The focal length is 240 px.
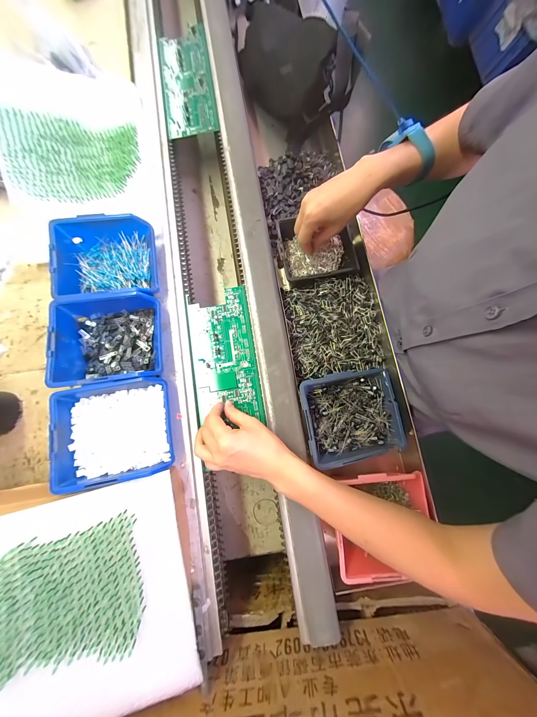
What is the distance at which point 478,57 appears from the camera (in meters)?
1.08

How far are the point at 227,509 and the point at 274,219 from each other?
20.72 inches

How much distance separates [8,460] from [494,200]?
0.62 metres

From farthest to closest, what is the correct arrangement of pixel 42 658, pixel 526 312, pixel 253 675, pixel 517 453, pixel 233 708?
pixel 253 675, pixel 233 708, pixel 42 658, pixel 517 453, pixel 526 312

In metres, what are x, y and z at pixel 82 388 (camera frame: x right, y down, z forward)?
(-0.229, 0.036, 0.292)

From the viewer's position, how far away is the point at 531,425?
0.601ft

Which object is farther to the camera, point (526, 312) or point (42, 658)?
point (42, 658)

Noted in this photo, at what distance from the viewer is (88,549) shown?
25.8 centimetres

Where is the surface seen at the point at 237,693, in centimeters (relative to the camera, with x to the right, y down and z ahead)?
(-3.5, 38.0, 26.8)

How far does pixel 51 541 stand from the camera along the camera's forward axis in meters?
0.26

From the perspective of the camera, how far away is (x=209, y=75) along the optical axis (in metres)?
0.45

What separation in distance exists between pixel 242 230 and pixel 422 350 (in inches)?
12.45

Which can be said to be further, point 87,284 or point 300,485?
point 87,284

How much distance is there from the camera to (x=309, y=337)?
40.0 centimetres

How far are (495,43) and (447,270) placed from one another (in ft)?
5.70

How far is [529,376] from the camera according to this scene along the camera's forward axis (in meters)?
0.18

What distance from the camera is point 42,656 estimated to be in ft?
0.76

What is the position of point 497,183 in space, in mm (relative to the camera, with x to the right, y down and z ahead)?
(190, -145, 196)

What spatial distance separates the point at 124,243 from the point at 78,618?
18.05 inches

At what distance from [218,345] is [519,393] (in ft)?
1.08

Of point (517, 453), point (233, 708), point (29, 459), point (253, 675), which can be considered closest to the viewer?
point (517, 453)

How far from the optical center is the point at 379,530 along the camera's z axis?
0.797 ft

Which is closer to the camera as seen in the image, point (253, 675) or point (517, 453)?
point (517, 453)
